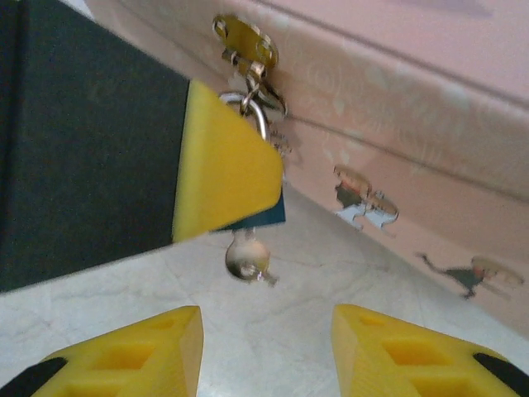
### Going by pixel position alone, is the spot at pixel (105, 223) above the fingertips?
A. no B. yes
B.

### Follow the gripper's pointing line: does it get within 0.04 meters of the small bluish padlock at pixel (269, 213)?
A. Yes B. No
A.

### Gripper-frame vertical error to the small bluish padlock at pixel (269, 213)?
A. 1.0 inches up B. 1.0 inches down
A.

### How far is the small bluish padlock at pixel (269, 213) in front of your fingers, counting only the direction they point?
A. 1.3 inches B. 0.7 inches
B.

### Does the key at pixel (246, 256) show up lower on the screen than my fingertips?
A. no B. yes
A.

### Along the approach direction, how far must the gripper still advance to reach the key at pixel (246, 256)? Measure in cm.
1.5 centimeters

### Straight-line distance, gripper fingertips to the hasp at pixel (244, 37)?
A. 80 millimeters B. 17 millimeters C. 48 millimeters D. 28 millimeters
A.

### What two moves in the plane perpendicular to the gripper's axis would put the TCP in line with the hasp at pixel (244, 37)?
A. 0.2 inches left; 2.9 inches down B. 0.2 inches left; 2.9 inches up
B.

